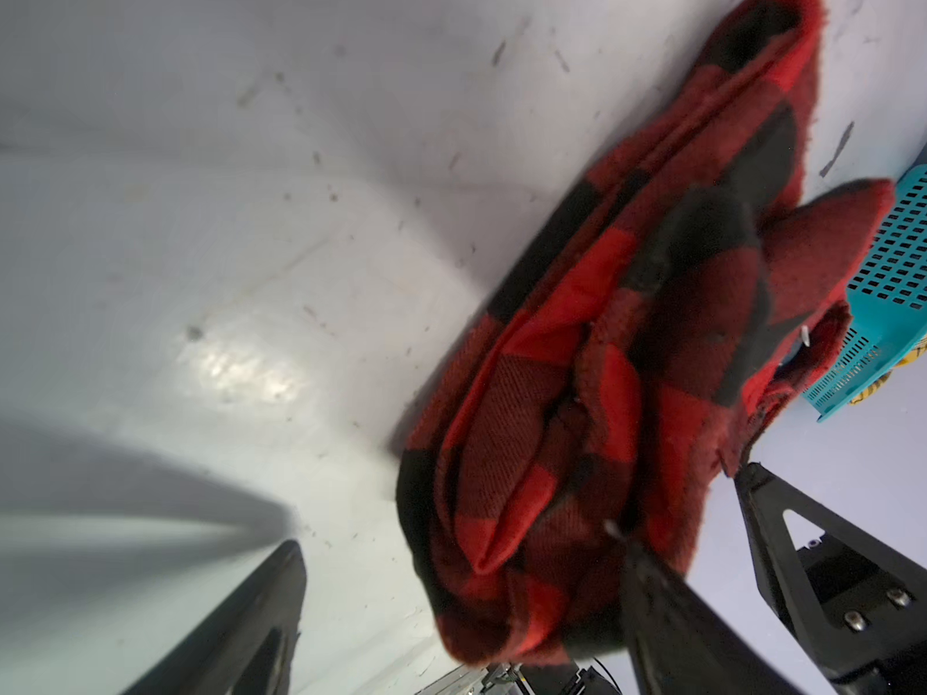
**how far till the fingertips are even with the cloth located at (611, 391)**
1.2cm

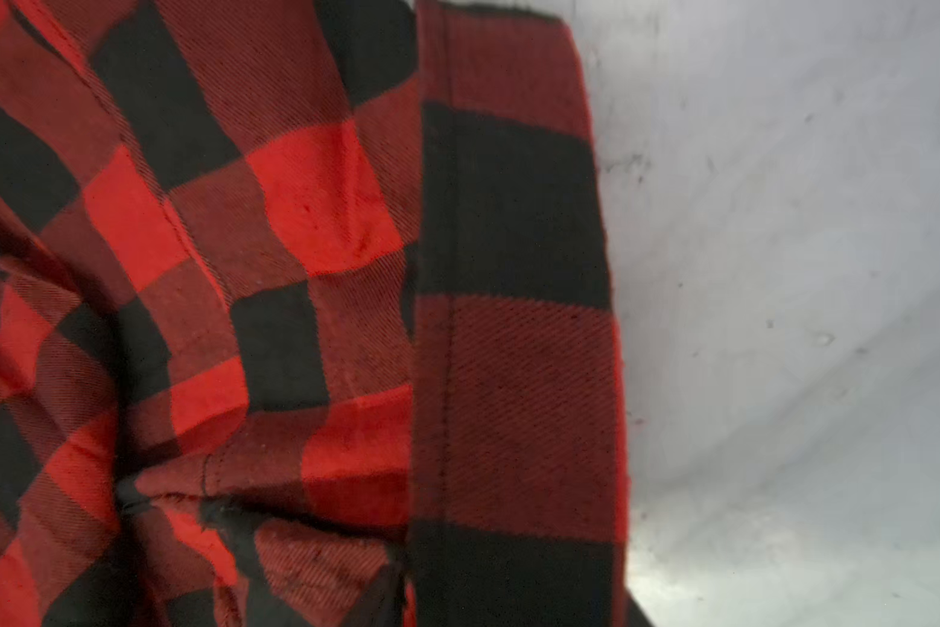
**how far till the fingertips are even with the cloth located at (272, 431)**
4.4cm

